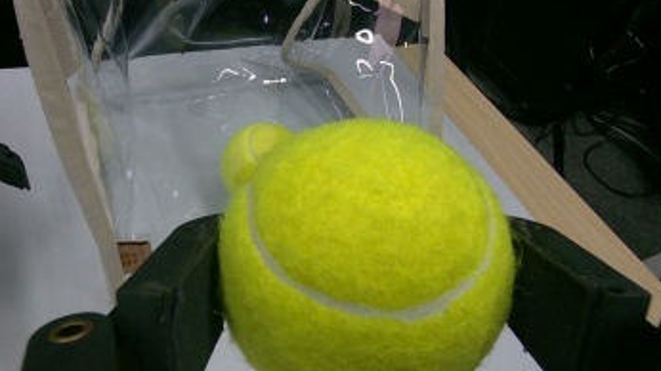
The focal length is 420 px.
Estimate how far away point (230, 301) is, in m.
0.072
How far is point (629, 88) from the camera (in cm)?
162.7
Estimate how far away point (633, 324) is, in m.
0.064
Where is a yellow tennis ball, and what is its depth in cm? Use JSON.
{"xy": [256, 136], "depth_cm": 29.3}
